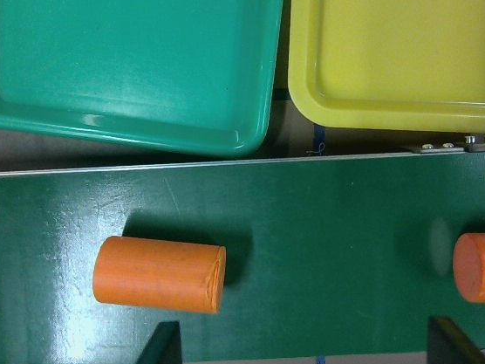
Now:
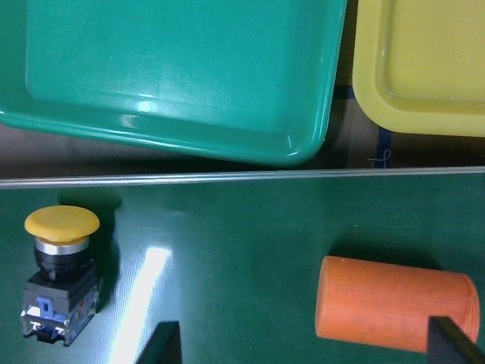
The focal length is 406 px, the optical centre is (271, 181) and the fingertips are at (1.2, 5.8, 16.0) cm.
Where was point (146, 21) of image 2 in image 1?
[109, 31]
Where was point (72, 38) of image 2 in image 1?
[41, 47]
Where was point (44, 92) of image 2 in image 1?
[15, 95]
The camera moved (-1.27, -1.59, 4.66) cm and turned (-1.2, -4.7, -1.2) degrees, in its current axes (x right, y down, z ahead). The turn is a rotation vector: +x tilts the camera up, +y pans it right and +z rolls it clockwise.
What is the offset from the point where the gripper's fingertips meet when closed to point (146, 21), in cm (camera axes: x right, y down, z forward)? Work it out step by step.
Same point in image 1: (109, 31)
Lens distortion: small
Corrected for the turn = (109, 31) rotated by (1.2, 4.7, 1.2) degrees = (149, 23)
Parallax in x = 149 - 146 = 3 px, too small to triangulate
Depth ≈ 29.2 cm
Right of the camera = (x - centre x) × depth / focal length = (146 - 271) × 29.2 / 406 = -9.0 cm
Down from the camera = (y - centre y) × depth / focal length = (21 - 181) × 29.2 / 406 = -11.5 cm
Offset = (right, down, depth) - fingertips = (-9.0, -11.5, 29.2) - (1.2, 5.8, 16.0) = (-10.2, -17.3, 13.2) cm
Is that point where the fingertips would close? no
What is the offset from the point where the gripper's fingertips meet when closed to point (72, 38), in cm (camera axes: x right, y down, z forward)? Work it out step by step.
Same point in image 1: (41, 47)
Lens distortion: small
Corrected for the turn = (41, 47) rotated by (1.2, 4.7, 1.2) degrees = (84, 39)
Parallax in x = 84 - 72 = 12 px
Pixels from centre = 84 - 271 = -187 px
Depth = (focal length × move right - pixels from centre × move ahead) / parallax = (406 × (-1.27) - (-187) × 4.66) / 12 = (-515.62 - (-871.42)) / 12 = 355.8 / 12 = 29.7 cm
Right of the camera = (x - centre x) × depth / focal length = (72 - 271) × 29.7 / 406 = -14.6 cm
Down from the camera = (y - centre y) × depth / focal length = (38 - 181) × 29.7 / 406 = -10.5 cm
Offset = (right, down, depth) - fingertips = (-14.6, -10.5, 29.7) - (1.2, 5.8, 16.0) = (-15.8, -16.3, 13.7) cm
Is that point where the fingertips would close? no
